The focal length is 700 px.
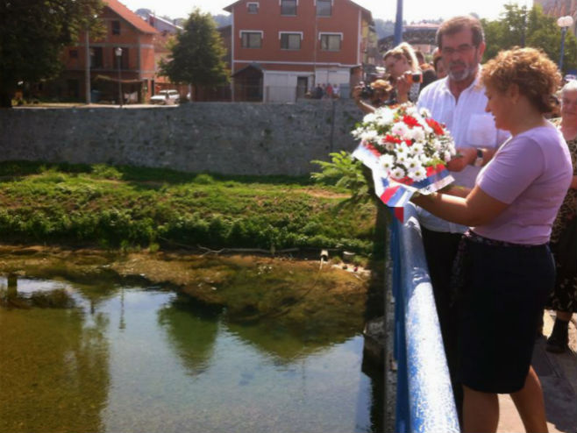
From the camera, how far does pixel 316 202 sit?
1539 centimetres

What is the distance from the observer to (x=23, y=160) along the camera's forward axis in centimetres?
1873

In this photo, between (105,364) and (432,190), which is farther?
(105,364)

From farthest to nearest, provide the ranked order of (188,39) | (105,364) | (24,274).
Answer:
(188,39), (24,274), (105,364)

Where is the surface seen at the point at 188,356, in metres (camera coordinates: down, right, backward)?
(1.82, -1.30, -9.12)

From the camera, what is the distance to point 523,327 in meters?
2.42

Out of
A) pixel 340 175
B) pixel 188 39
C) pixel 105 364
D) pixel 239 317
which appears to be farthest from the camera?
pixel 188 39

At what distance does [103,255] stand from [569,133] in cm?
1132

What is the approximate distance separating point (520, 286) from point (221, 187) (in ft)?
48.6

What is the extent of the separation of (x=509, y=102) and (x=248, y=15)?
3476 cm

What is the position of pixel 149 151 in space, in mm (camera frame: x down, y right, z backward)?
(-1804, -3838, -19328)

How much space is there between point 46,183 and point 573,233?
14528 millimetres

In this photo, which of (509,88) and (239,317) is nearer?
(509,88)

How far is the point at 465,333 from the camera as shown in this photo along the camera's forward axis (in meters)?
2.54

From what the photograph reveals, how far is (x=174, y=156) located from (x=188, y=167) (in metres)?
0.50

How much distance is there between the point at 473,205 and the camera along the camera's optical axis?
240cm

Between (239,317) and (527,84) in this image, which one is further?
(239,317)

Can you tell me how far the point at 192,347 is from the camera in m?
9.43

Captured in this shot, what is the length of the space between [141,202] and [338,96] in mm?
14380

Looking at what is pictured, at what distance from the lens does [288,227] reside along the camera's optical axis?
14.5m

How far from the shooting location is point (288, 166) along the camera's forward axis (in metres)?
19.5

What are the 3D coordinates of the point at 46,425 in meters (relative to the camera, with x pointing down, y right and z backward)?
(2.14, -2.47, -7.15)

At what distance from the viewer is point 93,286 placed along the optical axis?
39.8ft
